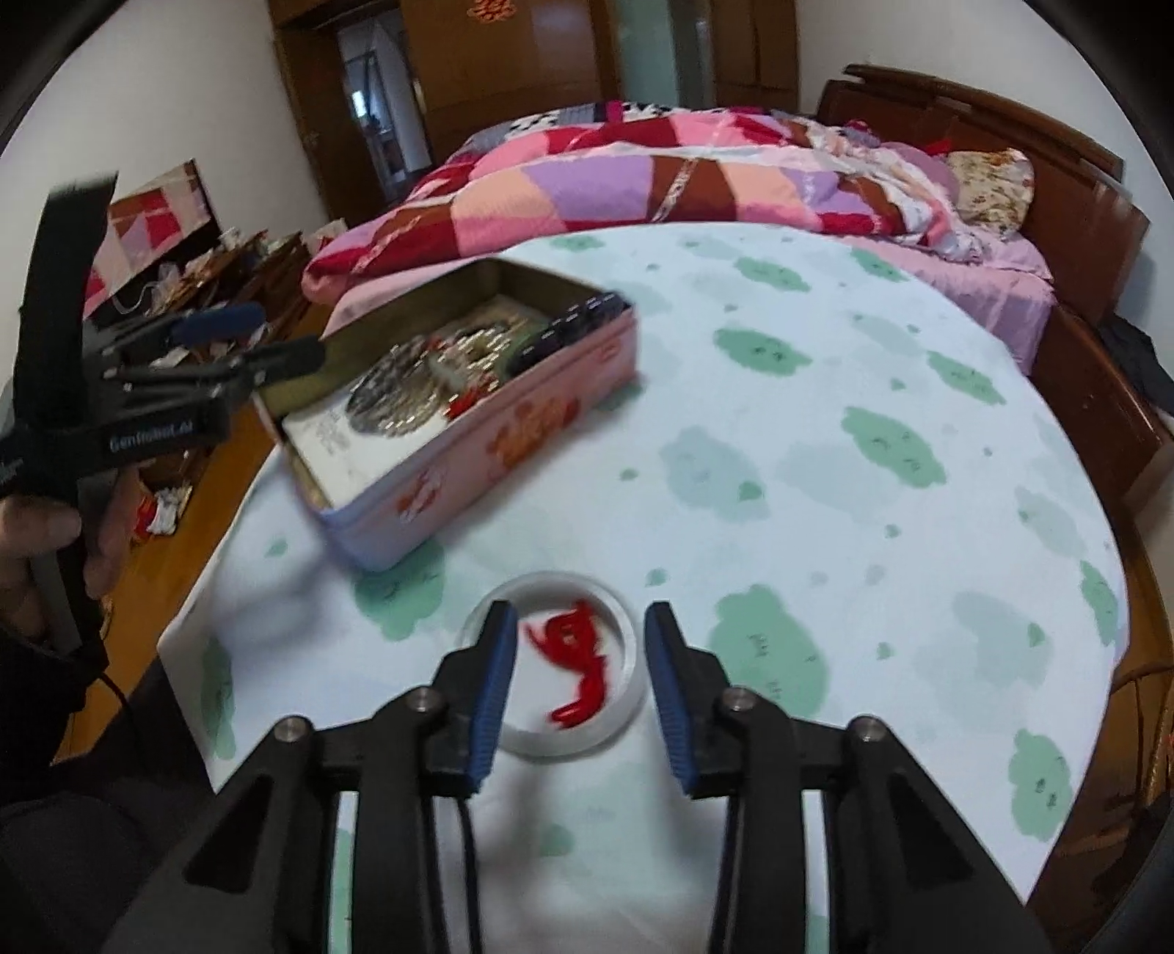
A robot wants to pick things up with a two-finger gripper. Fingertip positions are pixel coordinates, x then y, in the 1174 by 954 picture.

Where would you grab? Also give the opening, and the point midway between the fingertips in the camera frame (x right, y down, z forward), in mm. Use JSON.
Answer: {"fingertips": [[259, 452], [313, 442]], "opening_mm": 44, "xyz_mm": [-170, -32, 225]}

